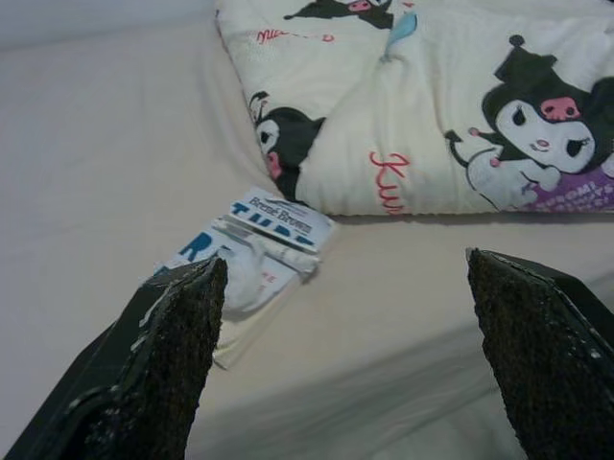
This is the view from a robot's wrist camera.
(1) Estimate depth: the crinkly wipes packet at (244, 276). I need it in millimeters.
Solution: About 428 millimeters.
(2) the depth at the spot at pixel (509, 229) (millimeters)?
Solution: Estimated at 467 millimeters.
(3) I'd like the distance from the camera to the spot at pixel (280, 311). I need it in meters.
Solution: Roughly 0.423 meters from the viewpoint.
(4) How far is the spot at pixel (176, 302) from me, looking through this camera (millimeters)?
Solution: I'd say 74 millimeters.
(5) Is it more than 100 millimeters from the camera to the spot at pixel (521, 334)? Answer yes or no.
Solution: no
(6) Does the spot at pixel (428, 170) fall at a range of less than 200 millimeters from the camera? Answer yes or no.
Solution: no
